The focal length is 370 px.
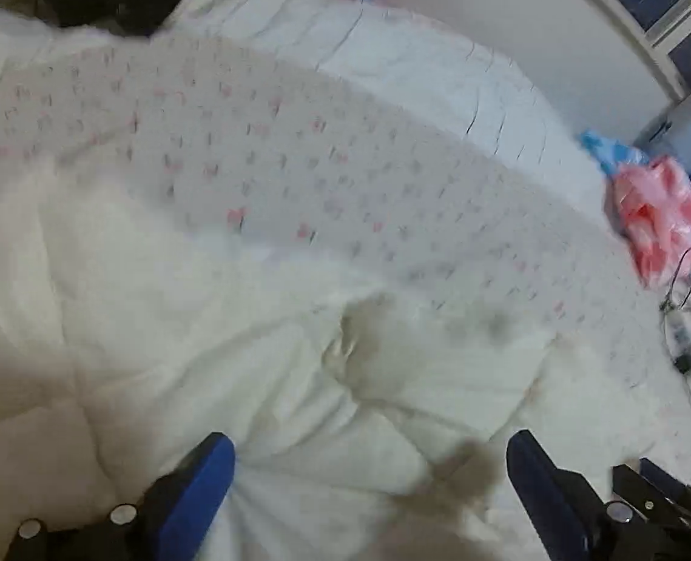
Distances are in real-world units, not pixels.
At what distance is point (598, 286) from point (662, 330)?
294 millimetres

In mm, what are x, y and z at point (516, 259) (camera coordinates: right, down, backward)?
(165, -24, -338)

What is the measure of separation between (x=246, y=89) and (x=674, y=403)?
69.4 cm

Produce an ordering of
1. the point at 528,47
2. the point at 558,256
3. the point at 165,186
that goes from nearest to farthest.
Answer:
the point at 165,186 < the point at 558,256 < the point at 528,47

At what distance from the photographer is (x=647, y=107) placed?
0.777 metres

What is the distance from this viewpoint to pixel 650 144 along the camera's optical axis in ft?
2.741

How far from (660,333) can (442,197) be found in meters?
0.529

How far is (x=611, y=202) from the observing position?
0.637 metres

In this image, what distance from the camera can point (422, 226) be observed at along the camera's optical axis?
0.294m

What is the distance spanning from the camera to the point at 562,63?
2.510 feet

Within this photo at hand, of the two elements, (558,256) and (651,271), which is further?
(651,271)

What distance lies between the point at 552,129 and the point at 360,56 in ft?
1.401

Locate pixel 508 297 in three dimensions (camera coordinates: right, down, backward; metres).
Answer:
(0.134, 0.011, -0.289)

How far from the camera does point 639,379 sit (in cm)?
34.6

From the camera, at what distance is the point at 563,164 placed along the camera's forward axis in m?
0.604

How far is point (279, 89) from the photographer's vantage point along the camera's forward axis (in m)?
0.337

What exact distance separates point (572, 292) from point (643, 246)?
1.405 ft

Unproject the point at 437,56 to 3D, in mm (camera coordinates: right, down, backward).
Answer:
(155, -413, -576)

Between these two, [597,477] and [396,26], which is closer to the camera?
[597,477]

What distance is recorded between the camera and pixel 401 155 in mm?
358

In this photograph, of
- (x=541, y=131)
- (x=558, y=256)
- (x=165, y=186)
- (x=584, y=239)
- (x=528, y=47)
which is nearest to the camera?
(x=165, y=186)

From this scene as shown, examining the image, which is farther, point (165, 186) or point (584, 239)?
point (584, 239)

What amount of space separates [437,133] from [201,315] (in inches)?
16.10
